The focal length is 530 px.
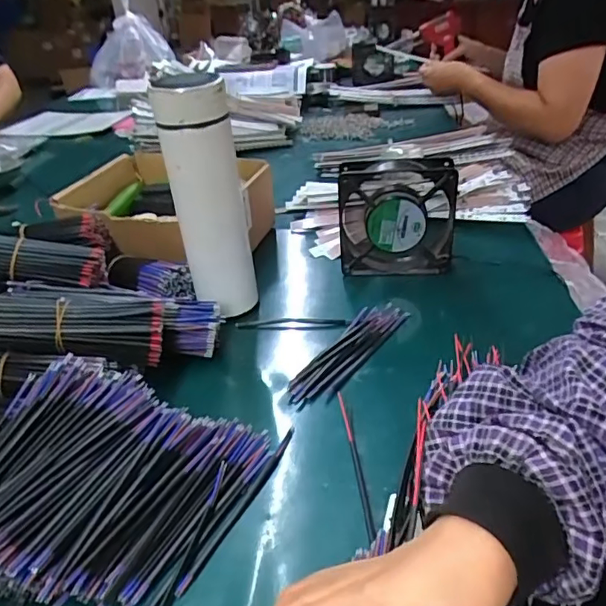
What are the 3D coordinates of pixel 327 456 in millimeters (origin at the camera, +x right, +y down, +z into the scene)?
(17, 111, 386)

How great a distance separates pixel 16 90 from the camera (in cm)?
141.5

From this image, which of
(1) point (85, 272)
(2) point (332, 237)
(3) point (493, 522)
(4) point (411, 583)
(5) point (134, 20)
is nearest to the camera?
(4) point (411, 583)

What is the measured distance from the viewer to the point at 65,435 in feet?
1.191

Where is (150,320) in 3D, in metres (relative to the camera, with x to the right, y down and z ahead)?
(-0.125, 0.014, 0.436)

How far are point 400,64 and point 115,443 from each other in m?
1.458

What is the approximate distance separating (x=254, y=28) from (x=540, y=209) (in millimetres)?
1608

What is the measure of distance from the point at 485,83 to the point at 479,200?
612 millimetres

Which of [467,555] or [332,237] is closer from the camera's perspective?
[467,555]

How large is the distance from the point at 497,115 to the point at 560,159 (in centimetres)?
16.1

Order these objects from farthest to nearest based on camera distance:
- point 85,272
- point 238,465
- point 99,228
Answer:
point 99,228 > point 85,272 > point 238,465

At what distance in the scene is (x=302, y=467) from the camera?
37.8 centimetres

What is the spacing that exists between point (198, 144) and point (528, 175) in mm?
835

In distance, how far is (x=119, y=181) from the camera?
0.688 meters

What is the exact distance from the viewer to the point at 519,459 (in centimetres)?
25.2

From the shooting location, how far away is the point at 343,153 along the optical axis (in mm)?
879

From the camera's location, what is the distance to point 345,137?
1045 millimetres

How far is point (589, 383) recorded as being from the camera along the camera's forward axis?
0.960ft

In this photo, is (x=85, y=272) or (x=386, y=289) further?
(x=386, y=289)

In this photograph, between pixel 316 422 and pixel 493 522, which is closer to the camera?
pixel 493 522

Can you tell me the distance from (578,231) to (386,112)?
50.1 centimetres

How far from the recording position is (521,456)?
253 millimetres

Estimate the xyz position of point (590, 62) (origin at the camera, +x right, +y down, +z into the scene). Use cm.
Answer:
(51.8, -43.4, 96.4)
